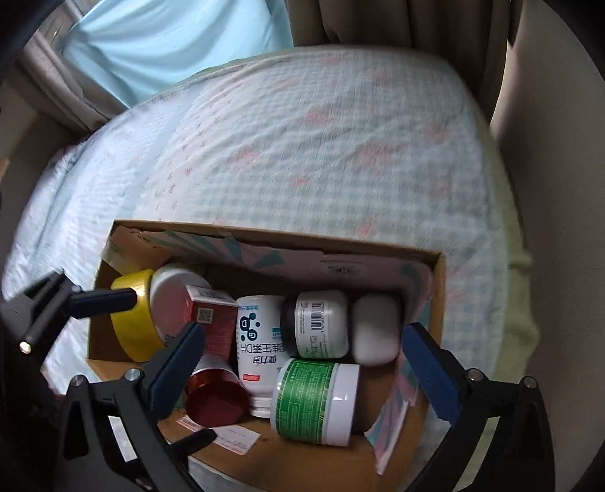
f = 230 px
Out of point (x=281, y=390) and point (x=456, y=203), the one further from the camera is point (x=456, y=203).
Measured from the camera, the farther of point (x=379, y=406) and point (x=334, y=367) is point (x=379, y=406).
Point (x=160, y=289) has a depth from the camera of 18.1 centimeters.
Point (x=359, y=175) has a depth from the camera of 24.8 centimeters.
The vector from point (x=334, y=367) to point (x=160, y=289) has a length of 16.1 centimeters.
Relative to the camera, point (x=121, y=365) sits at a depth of 19.2 centimeters.
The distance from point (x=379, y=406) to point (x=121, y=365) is 28.7 centimeters.
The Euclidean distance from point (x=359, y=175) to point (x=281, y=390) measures 22.7 centimeters.
